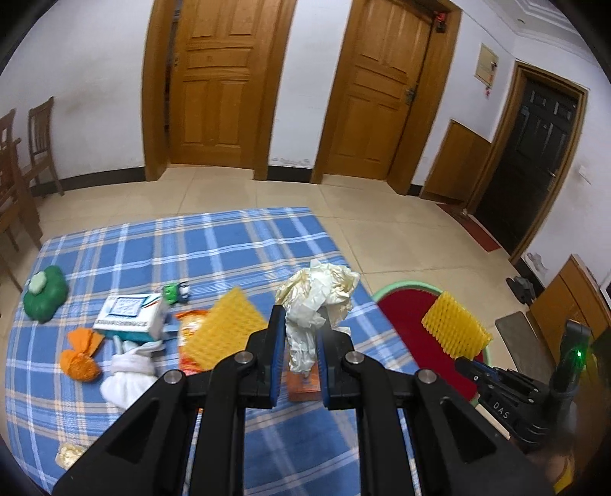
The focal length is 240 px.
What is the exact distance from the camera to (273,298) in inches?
11.02

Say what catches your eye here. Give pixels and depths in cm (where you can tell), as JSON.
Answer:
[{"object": "snack wrapper", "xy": [189, 324], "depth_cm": 18.8}, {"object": "crumpled cream wad", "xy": [317, 298], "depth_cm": 11.2}, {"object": "green toy", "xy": [46, 294]}, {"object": "blue plaid table", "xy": [229, 248], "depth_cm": 33.2}, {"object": "red bucket", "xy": [401, 332]}, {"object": "white-teal box", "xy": [130, 317], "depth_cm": 18.4}]

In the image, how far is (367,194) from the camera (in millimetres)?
1905

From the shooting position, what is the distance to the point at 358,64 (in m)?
1.393

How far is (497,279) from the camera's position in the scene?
4.517 ft

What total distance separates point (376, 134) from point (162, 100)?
186.1cm

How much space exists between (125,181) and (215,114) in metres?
0.923

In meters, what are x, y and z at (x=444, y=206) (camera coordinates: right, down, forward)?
(1.525, -0.498, 2.170)

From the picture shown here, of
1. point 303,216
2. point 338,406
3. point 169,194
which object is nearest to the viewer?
point 338,406

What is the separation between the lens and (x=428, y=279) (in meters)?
1.223

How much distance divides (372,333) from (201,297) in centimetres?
21.1

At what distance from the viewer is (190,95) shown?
1403mm

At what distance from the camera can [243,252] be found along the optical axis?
1.085ft

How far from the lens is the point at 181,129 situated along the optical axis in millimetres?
1581

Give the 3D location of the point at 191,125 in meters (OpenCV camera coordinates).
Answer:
(-0.915, -1.048, 1.574)

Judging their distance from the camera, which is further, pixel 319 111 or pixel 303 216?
pixel 319 111

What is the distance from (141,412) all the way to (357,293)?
29.3 cm

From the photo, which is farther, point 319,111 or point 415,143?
point 415,143
